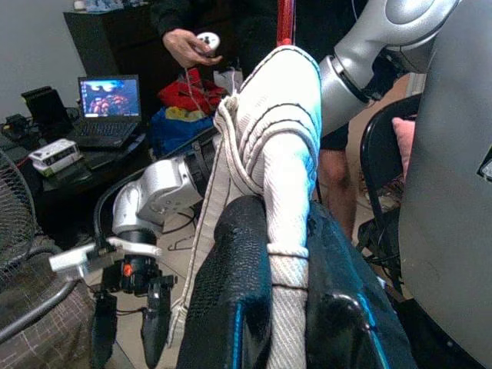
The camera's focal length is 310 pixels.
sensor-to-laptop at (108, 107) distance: 138.7 cm
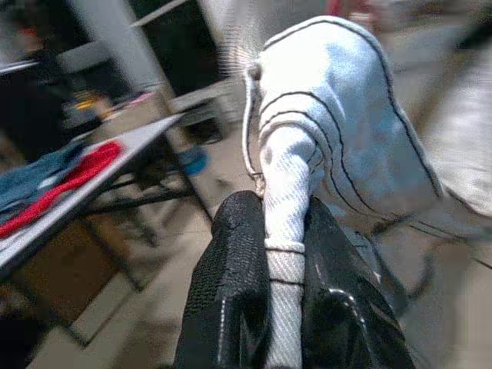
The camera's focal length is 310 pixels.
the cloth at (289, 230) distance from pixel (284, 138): 2.4 cm
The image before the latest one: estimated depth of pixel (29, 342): 68.3 cm
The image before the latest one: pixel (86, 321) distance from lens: 73.8 cm
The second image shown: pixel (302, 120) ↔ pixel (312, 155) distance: 0.9 cm
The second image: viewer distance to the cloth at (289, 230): 6.7 cm
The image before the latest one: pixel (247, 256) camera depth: 6.0 cm
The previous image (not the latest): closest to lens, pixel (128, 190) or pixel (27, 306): pixel (128, 190)
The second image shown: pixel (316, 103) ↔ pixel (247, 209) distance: 3.4 cm
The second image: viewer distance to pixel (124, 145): 85.5 cm
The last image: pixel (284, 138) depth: 7.8 cm
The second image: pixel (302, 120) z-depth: 7.8 cm
